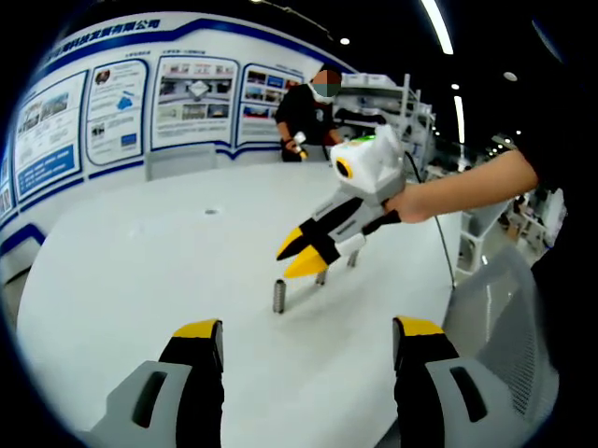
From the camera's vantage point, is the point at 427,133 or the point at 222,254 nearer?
the point at 222,254

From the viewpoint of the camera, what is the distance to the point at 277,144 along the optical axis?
2.55 meters

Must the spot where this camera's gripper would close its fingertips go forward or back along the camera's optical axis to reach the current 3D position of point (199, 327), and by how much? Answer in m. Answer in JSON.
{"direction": "back", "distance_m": 0.030}

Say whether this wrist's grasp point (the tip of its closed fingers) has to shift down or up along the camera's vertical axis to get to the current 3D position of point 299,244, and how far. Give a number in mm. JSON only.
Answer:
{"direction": "up", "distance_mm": 39}

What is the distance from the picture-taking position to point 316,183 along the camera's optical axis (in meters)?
0.92

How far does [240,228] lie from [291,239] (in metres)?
0.25

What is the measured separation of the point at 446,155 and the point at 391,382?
494.4 cm

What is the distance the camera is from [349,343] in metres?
0.23

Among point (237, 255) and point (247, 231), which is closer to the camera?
point (237, 255)

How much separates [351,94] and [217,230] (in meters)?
3.29

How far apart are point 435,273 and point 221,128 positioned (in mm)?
2334

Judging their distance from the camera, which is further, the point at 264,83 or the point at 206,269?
the point at 264,83

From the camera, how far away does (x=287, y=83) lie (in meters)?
2.16

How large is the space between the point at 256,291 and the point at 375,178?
0.766 feet

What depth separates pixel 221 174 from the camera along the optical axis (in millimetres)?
921

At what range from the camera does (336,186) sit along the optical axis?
3.018ft

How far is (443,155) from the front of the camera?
3.50 meters

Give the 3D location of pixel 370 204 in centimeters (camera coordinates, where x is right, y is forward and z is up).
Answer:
(7.4, 21.2, 2.7)

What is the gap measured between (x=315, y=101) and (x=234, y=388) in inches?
65.54

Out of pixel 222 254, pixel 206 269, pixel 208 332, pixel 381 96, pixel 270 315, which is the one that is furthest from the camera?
pixel 381 96

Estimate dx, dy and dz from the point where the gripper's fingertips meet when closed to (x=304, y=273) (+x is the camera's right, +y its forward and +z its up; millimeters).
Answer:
(-3, 103, 9)

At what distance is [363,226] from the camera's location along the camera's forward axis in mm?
207

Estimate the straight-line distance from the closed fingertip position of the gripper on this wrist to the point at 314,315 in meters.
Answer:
0.16

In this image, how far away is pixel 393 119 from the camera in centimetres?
216.6

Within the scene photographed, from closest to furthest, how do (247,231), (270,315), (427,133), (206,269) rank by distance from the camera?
(270,315) < (206,269) < (247,231) < (427,133)

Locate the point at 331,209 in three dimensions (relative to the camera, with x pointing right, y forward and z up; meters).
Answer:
(0.034, 0.247, 0.024)

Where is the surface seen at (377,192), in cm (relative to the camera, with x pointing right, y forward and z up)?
(7.7, 19.4, 3.7)
